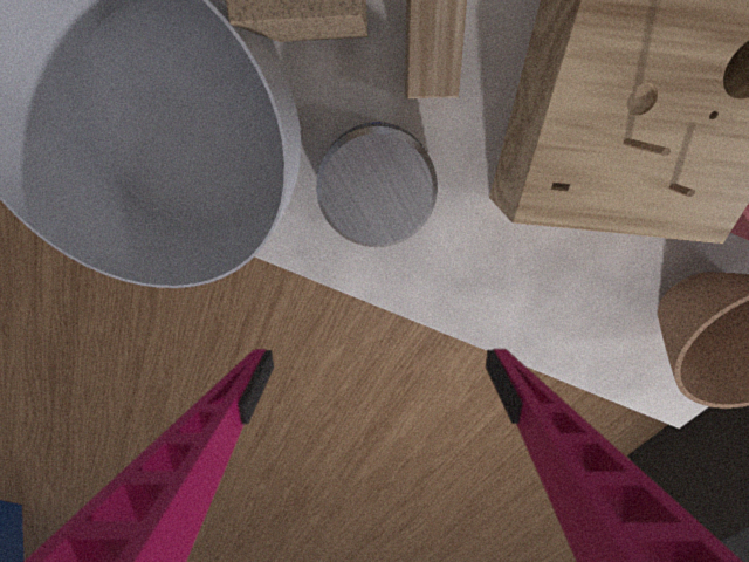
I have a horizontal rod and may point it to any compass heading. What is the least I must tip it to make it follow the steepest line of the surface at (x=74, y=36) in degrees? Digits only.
79
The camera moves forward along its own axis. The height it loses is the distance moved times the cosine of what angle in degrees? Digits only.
30
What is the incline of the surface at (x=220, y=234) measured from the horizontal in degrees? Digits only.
78
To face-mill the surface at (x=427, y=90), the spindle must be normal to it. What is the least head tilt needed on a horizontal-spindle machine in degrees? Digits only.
88
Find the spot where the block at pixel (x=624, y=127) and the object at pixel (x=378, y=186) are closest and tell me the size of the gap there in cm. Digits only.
4.7
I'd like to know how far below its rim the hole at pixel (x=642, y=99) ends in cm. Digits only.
0.4
